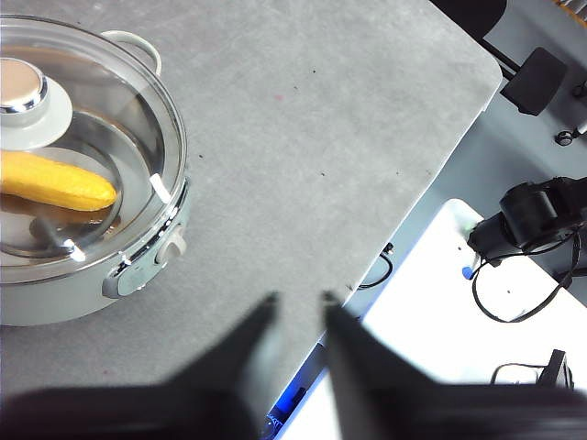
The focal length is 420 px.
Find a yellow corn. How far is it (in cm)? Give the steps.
Location: (33, 178)
Opposite edges: (50, 204), (61, 162)
Apparent size = √((61 - 50)² + (204 - 162)²) = 43 px
Actual size ≈ 3.7 cm
Distance = focal length × actual size / apparent size = 420 × 3.7 / 43 = 36.1 cm
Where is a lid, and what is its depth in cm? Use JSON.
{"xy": [84, 105], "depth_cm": 41.1}
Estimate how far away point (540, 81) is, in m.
1.401
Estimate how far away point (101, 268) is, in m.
0.314
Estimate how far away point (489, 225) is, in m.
0.573
